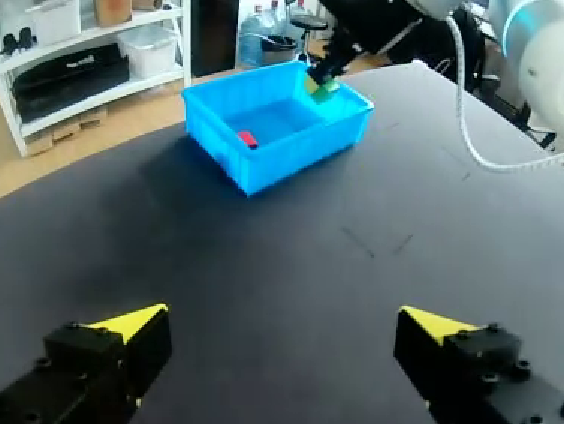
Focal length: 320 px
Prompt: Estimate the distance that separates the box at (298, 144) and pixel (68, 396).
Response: 13.8 in

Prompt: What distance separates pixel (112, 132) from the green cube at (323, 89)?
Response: 60.6 in

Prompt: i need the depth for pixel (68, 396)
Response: 1.9 in

